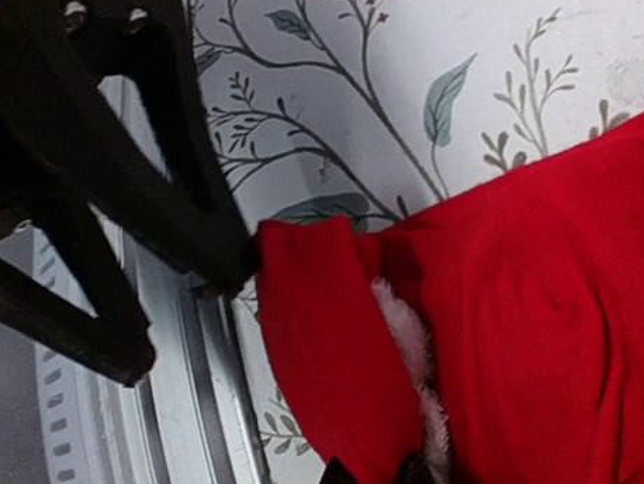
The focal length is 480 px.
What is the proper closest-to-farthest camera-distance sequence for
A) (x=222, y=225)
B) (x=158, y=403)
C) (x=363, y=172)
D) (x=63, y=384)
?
1. (x=222, y=225)
2. (x=363, y=172)
3. (x=158, y=403)
4. (x=63, y=384)

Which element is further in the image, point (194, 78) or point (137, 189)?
point (194, 78)

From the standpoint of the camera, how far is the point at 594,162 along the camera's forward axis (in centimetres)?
8.9

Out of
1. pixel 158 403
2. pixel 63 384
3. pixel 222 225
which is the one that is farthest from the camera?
pixel 63 384

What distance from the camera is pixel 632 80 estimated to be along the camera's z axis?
0.094m

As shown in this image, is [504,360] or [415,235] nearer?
[504,360]

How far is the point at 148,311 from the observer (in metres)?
0.164

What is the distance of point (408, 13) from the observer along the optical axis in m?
0.135

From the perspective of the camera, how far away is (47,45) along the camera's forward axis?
6.6cm

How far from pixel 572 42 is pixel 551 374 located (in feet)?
0.274

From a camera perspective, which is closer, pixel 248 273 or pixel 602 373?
pixel 602 373

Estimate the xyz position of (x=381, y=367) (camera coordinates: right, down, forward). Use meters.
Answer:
(0.011, 0.025, 0.091)

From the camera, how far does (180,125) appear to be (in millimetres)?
105

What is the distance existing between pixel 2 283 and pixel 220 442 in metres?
0.077

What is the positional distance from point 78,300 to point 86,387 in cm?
3.8

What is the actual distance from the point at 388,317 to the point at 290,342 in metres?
0.022

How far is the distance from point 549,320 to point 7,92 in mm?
107

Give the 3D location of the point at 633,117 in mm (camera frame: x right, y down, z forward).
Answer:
(72, -29, 92)

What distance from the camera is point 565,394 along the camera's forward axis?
0.256 feet

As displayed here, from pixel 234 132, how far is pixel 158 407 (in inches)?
3.82

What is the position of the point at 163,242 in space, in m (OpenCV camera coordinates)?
(-0.029, 0.000, 0.086)

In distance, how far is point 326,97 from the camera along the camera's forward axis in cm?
14.3

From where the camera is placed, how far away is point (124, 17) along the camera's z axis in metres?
0.093
